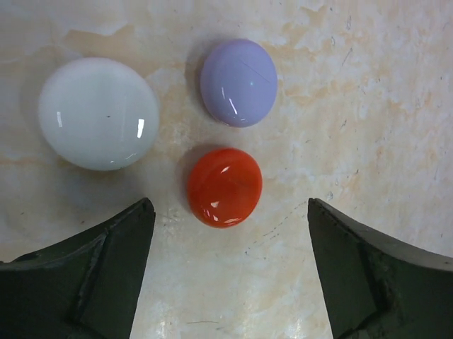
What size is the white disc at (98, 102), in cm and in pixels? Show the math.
Actual size ≈ 4.7 cm
Endpoints: (98, 58), (98, 169)
Size in the image = 169 - 58 = 111 px
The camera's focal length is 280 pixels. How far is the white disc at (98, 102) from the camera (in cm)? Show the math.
Depth = focal length * actual size / size in the image = 280 * 4.7 / 111 = 11.9 cm
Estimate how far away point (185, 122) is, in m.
0.16
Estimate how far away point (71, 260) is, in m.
0.07
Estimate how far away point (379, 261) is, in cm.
7.6
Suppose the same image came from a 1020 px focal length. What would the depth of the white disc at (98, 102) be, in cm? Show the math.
Depth = focal length * actual size / size in the image = 1020 * 4.7 / 111 = 43.2 cm
